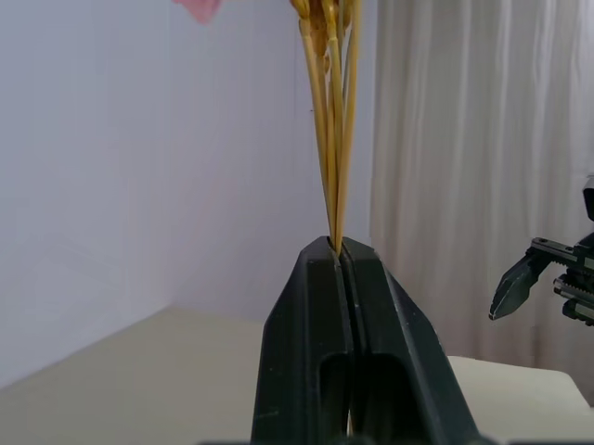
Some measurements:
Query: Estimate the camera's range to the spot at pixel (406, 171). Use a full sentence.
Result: Looking through the camera, the spot at pixel (406, 171) is about 139.7 cm away.
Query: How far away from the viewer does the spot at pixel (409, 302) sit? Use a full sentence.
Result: The spot at pixel (409, 302) sits 6.9 cm from the camera.
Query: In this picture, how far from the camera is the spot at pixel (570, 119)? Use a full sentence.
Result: From where the picture was taken, the spot at pixel (570, 119) is about 115.1 cm away.
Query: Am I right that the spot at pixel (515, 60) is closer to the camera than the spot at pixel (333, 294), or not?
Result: no
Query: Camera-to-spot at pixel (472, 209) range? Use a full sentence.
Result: The spot at pixel (472, 209) appears at a camera distance of 130.6 cm.
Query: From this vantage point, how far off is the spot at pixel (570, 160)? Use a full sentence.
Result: The spot at pixel (570, 160) is at a depth of 116.5 cm.
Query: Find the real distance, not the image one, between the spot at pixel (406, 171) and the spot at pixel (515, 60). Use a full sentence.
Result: The spot at pixel (406, 171) and the spot at pixel (515, 60) are 50.0 cm apart.
